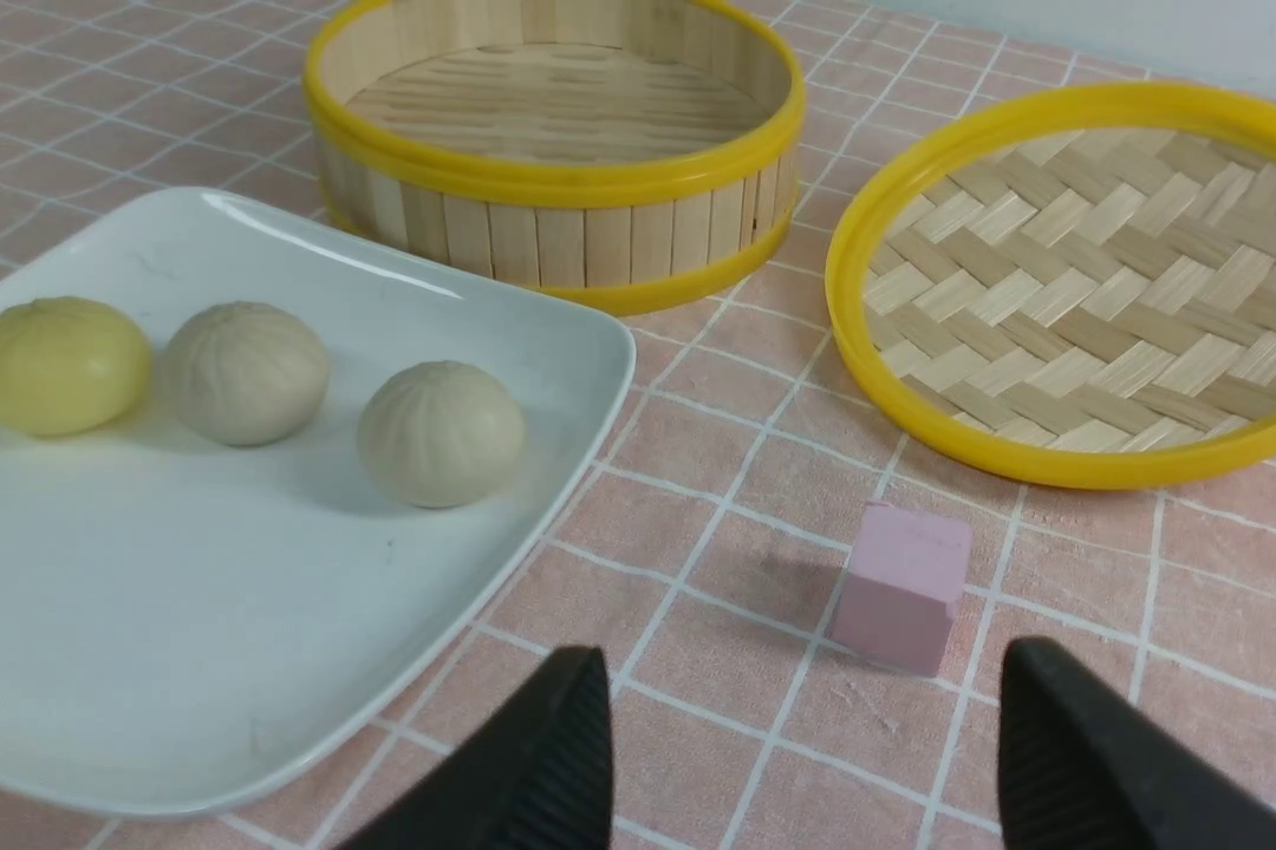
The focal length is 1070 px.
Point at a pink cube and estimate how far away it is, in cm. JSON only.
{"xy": [900, 584], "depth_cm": 31.1}
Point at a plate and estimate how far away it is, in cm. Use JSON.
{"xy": [157, 662], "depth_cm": 30.7}
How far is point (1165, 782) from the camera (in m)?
0.085
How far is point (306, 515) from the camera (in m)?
0.352
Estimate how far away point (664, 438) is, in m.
0.402
